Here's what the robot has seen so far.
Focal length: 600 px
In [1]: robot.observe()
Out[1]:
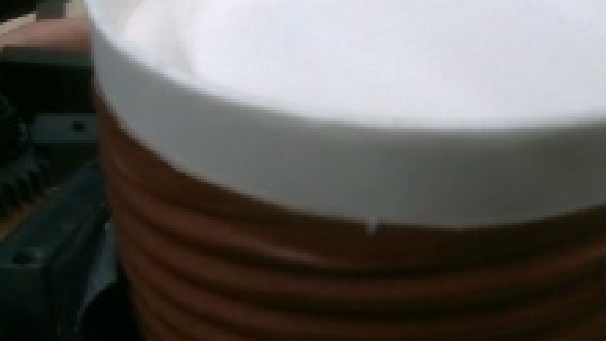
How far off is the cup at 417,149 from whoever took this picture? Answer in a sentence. The camera depth at the cup at 417,149 is 0.044 meters.
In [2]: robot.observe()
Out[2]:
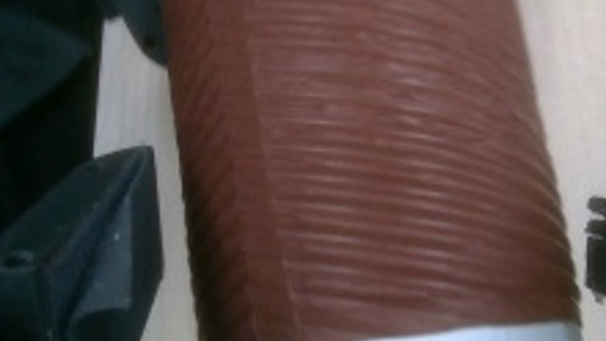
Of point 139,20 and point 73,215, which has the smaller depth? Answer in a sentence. In the comparison between point 139,20 and point 73,215, the closer to the camera is point 73,215.
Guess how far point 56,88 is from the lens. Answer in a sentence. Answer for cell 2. From the lens, point 56,88 is about 0.298 meters away.
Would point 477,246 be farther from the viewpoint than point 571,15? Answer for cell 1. no
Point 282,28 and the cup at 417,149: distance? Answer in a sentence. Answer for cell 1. A straight line from point 282,28 to the cup at 417,149 would be 0.032 meters long.
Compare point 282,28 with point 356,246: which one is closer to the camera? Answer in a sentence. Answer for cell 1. In the comparison between point 282,28 and point 356,246, the closer to the camera is point 356,246.
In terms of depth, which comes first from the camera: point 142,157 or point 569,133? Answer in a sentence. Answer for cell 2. Of point 142,157 and point 569,133, nearest the camera position is point 142,157.
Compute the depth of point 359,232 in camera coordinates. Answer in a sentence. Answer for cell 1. Measured from the camera, point 359,232 is 0.048 meters away.
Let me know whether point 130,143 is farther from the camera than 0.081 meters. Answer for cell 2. yes
